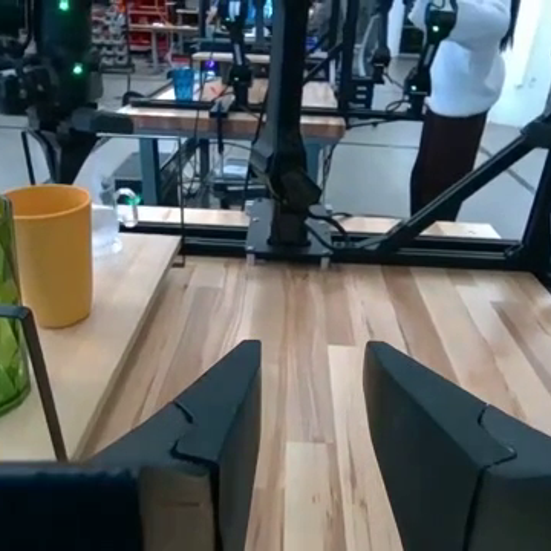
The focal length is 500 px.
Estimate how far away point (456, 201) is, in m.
0.693
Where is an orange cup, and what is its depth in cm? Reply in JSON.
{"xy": [52, 290], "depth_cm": 45.6}
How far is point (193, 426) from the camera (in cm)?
6.8
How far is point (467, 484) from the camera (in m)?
0.062
